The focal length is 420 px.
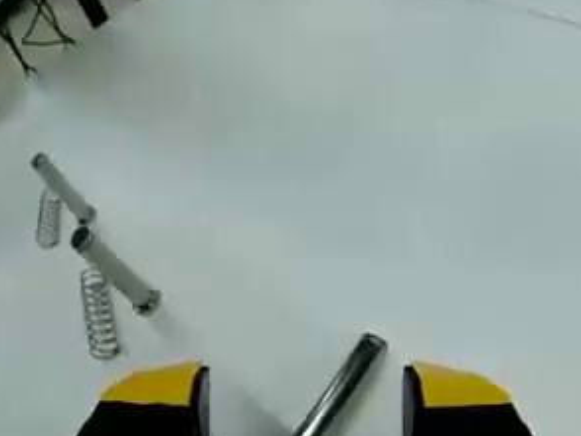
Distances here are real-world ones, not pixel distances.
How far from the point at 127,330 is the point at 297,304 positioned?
0.089m

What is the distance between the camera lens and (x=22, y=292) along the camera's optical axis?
236 mm

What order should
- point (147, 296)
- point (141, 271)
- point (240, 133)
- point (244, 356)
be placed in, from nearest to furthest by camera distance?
1. point (244, 356)
2. point (147, 296)
3. point (141, 271)
4. point (240, 133)

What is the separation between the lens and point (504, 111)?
0.712ft

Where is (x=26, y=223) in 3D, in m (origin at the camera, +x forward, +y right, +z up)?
(0.285, -0.208, -0.008)

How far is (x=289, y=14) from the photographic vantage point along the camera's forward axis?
1.249ft

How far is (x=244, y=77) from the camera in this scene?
32.0 centimetres

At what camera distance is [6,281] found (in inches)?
9.78

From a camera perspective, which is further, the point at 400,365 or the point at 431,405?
the point at 400,365

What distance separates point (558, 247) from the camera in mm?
157

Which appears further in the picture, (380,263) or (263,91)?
(263,91)

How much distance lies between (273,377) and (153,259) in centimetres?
10.1

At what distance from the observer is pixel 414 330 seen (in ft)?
0.517

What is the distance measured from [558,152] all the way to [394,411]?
154 mm

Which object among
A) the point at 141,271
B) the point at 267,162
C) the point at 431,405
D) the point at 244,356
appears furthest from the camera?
the point at 267,162

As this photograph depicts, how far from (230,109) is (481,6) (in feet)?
0.765

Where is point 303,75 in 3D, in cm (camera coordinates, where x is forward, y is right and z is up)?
(29.7, 1.0, 10.5)

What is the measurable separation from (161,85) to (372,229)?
0.847 feet

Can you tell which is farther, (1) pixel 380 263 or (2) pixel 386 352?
(1) pixel 380 263

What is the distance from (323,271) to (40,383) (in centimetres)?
16.6

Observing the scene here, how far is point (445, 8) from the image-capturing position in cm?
31.2

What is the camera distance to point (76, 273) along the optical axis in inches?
9.21

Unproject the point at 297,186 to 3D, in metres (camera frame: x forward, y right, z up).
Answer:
(0.226, 0.004, 0.017)
